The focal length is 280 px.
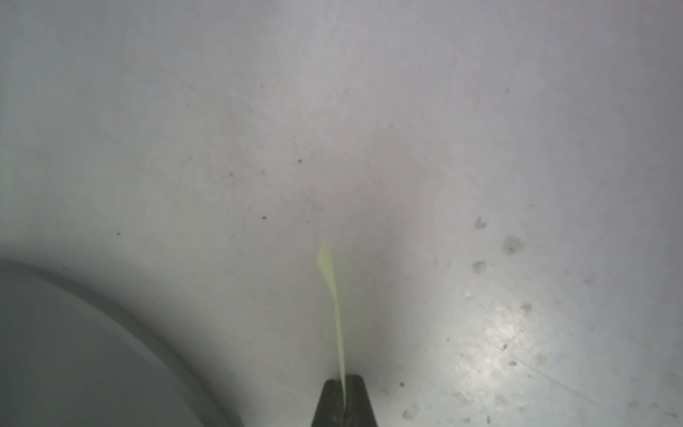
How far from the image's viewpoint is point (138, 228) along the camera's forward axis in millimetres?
93

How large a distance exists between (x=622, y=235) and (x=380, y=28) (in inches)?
3.36

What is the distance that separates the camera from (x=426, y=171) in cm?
8.4

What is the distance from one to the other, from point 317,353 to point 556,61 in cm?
10.3

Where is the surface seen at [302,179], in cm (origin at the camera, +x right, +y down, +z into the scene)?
(-1.2, -1.0, 8.7)

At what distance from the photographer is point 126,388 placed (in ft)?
0.296

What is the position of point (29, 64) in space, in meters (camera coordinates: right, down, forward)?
(-0.100, -0.045, 0.087)

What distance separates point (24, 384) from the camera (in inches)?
3.68

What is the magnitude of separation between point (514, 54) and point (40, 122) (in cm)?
14.5

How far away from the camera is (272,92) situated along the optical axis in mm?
84

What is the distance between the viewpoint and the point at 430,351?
3.55 inches

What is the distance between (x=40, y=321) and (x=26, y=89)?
72 millimetres

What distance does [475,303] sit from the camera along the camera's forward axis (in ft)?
0.288

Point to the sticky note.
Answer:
[326,261]

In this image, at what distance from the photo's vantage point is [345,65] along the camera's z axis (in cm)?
8.2
